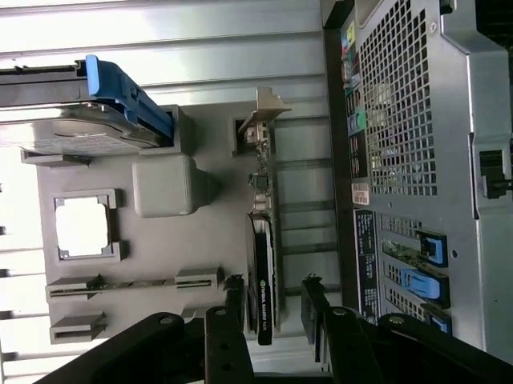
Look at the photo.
From the lens, the blue clip at (415, 282) is about 17 centimeters away.
The maximum extent of the blue clip at (415, 282) is roughly 2 centimeters.
